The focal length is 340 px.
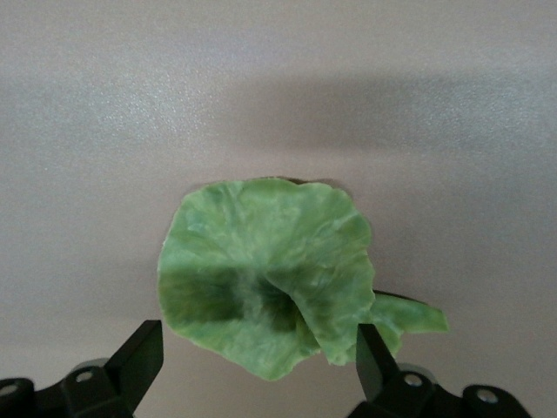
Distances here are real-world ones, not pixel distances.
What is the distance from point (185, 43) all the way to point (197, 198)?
0.230 feet

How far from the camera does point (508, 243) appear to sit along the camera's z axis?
0.17 meters

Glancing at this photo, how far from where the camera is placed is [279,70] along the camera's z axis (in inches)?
5.93

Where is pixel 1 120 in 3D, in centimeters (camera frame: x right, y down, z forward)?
(-13.1, -4.3, 15.7)

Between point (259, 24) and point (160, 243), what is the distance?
11.5cm

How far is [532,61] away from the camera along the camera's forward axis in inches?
5.86

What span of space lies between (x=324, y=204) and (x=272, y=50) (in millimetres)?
74

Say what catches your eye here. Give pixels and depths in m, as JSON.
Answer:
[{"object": "lettuce", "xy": [265, 275], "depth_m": 0.172}]

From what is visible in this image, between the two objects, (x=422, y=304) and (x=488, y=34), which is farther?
(x=422, y=304)

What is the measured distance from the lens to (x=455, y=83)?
0.15 metres

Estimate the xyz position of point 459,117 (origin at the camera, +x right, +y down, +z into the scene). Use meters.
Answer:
(0.083, -0.044, 0.156)

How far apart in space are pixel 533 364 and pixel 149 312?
221 mm

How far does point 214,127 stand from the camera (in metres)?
0.16

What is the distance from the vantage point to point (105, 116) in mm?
156

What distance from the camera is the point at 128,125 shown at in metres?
0.16

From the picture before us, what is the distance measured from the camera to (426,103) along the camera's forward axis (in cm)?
15.4

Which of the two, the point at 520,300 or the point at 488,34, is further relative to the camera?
the point at 520,300
